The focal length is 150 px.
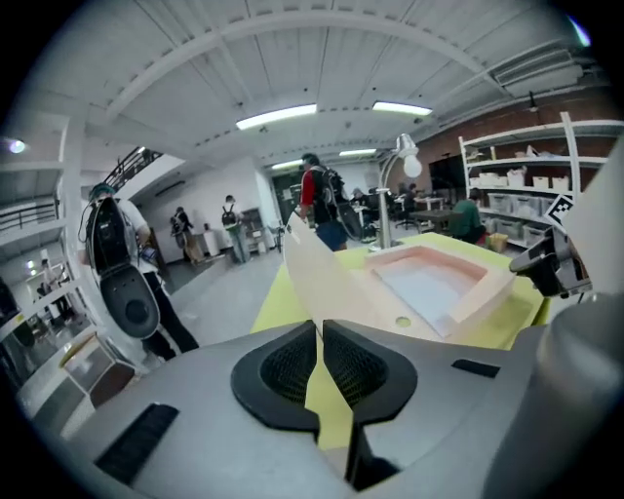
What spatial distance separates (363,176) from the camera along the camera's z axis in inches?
206.14

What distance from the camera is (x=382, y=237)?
0.558 meters

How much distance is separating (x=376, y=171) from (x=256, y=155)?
14.565ft

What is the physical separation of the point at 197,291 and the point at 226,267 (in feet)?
3.734

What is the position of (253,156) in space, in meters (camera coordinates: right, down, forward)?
(-1.872, -2.748, 3.769)

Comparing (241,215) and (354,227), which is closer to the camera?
(354,227)

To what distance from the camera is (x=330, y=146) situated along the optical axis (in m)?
4.290

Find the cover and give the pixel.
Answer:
[318,272]

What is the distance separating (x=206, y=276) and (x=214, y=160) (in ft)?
9.780

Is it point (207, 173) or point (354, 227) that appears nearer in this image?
point (354, 227)

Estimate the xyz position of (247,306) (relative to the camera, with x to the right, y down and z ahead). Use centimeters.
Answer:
(-95.6, 78.7, 183.4)

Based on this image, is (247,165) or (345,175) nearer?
(247,165)

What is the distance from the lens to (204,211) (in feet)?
12.120

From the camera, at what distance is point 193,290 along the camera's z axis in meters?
2.104

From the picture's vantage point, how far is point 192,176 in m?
3.347

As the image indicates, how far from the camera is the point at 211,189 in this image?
3577 millimetres

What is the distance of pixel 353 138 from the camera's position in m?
3.840

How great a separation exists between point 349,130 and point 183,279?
518.0 centimetres
